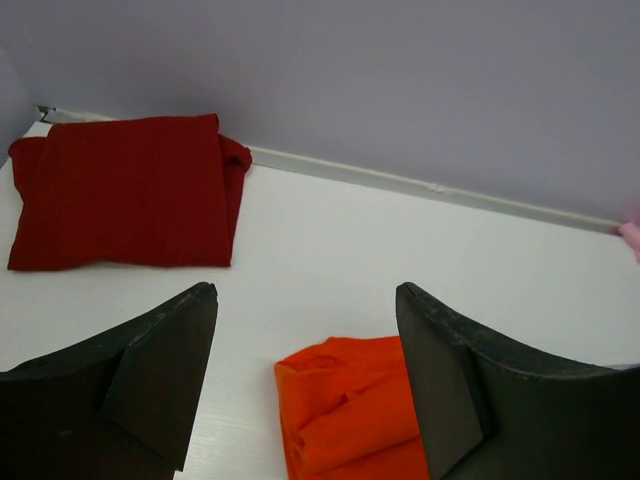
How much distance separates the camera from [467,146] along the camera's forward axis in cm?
55.5

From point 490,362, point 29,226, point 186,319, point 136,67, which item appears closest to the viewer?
point 490,362

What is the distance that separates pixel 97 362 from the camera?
73 mm

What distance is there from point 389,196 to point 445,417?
514 mm

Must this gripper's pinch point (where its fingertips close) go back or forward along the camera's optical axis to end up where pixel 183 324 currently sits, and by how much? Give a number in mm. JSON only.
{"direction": "back", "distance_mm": 35}

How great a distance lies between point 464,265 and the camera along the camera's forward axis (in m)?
0.55

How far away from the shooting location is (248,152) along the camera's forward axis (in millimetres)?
548

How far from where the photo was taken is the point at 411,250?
545mm

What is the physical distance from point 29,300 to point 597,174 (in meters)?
0.76

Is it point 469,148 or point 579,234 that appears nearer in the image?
point 469,148

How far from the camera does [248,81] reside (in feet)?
1.66

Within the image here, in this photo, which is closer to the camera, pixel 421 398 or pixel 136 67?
pixel 421 398

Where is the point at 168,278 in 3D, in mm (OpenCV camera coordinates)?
(-182, 39, 461)

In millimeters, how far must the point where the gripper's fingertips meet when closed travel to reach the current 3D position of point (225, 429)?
309

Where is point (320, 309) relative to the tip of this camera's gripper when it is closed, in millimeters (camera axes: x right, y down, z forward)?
(3, 61, 327)

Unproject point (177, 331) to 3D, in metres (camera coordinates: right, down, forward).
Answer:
(-0.041, 0.024, 0.109)

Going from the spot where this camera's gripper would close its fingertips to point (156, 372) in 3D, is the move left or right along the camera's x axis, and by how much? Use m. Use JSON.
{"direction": "left", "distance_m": 0.035}

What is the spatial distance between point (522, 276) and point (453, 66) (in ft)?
1.00

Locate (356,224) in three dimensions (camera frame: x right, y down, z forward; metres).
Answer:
(0.047, -0.030, 0.552)

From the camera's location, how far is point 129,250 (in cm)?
44.8

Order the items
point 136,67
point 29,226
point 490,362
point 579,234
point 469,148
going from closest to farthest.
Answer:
point 490,362, point 29,226, point 136,67, point 469,148, point 579,234

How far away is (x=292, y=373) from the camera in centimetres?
39.9

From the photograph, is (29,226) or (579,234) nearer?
(29,226)

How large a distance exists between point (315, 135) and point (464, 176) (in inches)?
9.41

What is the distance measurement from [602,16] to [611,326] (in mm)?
393

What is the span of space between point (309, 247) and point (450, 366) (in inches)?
17.03

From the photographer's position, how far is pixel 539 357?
0.252 feet
